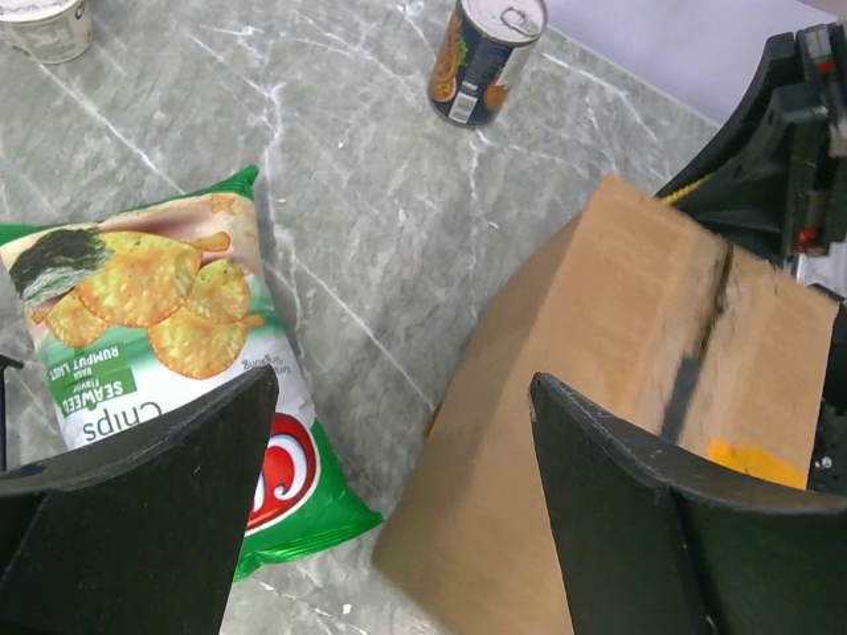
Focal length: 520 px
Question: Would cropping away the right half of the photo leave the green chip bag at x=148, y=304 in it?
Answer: yes

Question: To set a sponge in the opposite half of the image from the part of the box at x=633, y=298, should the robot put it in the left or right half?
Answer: left

